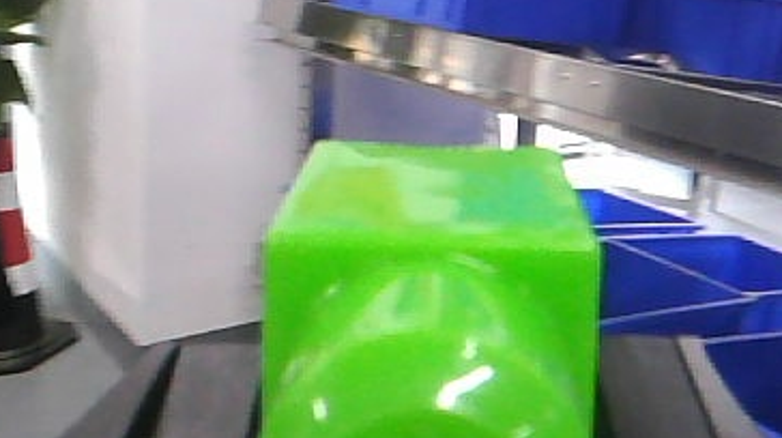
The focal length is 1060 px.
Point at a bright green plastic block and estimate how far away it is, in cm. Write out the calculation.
Location: (432, 243)
Endpoints: (261, 405), (596, 408)
Size in pixels = sqrt((596 - 261)^2 + (408 - 405)^2) = 335 px
Real size: about 2.7 cm
Distance from the camera = focal length * real size / size in pixels = 1060 * 2.7 / 335 = 8.5 cm
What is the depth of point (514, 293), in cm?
9.0
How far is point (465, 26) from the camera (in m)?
1.76
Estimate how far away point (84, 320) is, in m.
2.73
